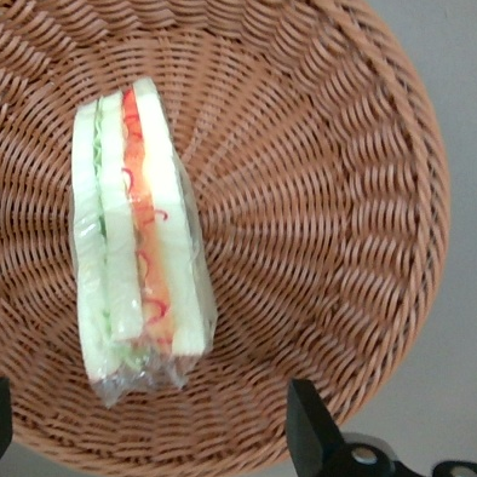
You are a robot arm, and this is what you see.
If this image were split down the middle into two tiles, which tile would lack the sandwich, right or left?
right
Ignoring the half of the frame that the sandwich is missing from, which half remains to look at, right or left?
left
